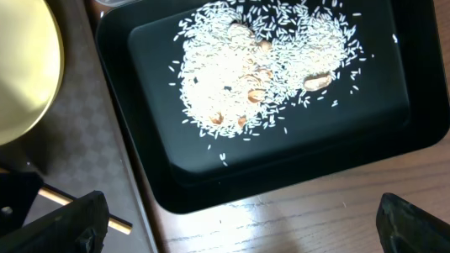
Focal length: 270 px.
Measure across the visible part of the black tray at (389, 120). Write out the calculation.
True span ≈ 27.6 cm
Edges: (121, 116), (436, 29)
Span in the image = √((436 − 121)² + (116 − 29)²) = 327 px
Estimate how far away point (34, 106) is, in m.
0.268
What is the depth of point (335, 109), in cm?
27.1
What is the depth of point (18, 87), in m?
0.265
